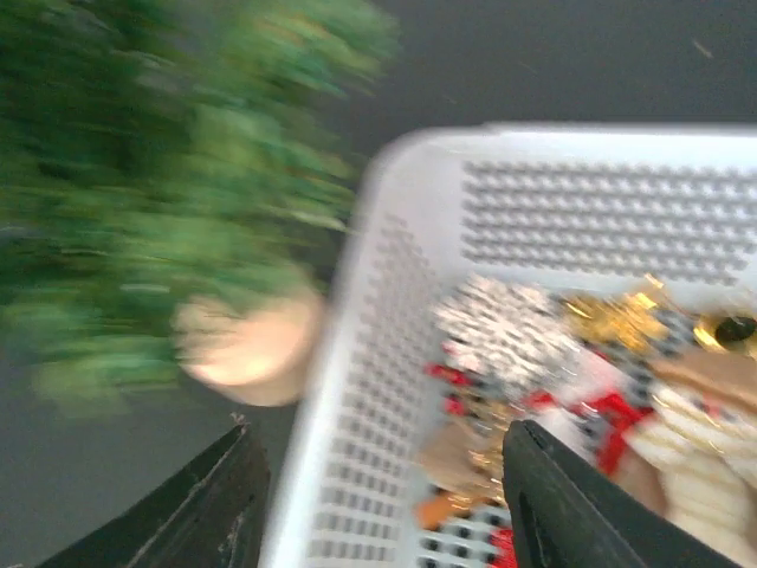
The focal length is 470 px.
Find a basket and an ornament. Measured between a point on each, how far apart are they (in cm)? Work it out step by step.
Basket: pixel (574, 207), depth ≈ 27.8 cm
Ornament: pixel (623, 320), depth ≈ 29.4 cm
Difference in the image plane ≈ 7.9 cm
Depth difference = 29.4 − 27.8 = 1.6 cm
Straight-line distance = √(difference in the image plane² + depth difference²) = √(7.9² + 1.6²) = 8.1 cm
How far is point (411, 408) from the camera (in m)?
0.266
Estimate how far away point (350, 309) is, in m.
0.222
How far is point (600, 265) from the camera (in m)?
0.302
